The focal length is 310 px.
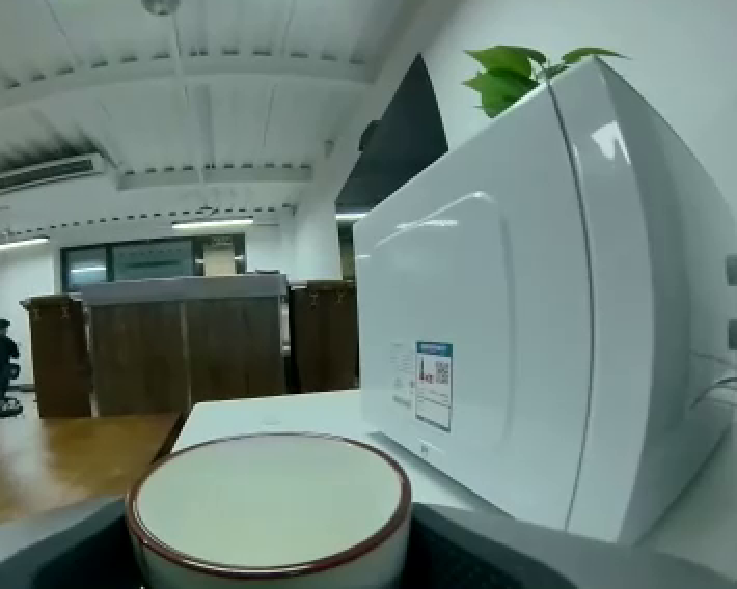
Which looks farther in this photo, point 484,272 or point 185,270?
point 185,270

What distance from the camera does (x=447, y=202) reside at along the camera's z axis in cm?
23.2

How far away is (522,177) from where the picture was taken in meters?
0.17

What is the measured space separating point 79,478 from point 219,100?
3.04 metres

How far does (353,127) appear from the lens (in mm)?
2763

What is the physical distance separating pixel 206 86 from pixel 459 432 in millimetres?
2978

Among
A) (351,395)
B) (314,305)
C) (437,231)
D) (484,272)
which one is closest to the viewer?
(484,272)

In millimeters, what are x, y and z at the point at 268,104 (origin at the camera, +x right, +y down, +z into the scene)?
(-794, -1750, 2609)

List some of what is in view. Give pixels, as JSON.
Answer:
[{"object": "cup", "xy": [268, 548]}]

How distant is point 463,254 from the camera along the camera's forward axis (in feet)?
0.71

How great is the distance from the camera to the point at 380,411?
0.32m

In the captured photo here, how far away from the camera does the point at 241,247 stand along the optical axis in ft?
14.61

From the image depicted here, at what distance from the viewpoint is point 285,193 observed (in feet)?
14.31

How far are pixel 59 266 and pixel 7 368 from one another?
5.756ft

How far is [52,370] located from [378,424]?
1.22 metres

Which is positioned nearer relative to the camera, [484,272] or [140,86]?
[484,272]

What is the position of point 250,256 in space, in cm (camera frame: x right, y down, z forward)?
(-170.0, -60.6, 442.2)

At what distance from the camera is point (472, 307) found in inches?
8.28
